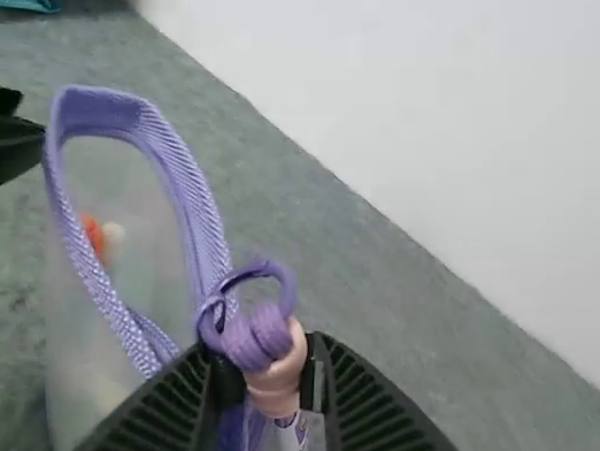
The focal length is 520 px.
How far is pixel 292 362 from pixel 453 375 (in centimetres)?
35.3

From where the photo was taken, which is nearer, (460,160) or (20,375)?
(20,375)

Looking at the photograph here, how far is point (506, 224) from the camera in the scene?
18.54 inches

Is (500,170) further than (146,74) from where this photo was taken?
No

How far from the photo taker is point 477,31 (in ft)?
1.39

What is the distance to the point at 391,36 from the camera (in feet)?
1.53

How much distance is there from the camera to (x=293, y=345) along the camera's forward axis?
0.12 m

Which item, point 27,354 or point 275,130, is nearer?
point 27,354

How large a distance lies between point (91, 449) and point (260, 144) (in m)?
0.46

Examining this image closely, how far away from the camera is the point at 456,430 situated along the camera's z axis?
15.53 inches

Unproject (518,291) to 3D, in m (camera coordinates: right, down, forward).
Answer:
(0.208, 0.063, 0.489)

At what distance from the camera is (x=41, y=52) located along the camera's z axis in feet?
1.59

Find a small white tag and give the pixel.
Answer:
[294, 442]

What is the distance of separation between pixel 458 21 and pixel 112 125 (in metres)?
0.36

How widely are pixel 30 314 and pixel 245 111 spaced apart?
306mm

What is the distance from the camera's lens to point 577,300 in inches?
18.15

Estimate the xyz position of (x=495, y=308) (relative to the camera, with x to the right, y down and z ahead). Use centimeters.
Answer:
(19.3, 8.2, 50.5)

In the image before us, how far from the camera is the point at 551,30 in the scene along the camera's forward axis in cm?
39.5
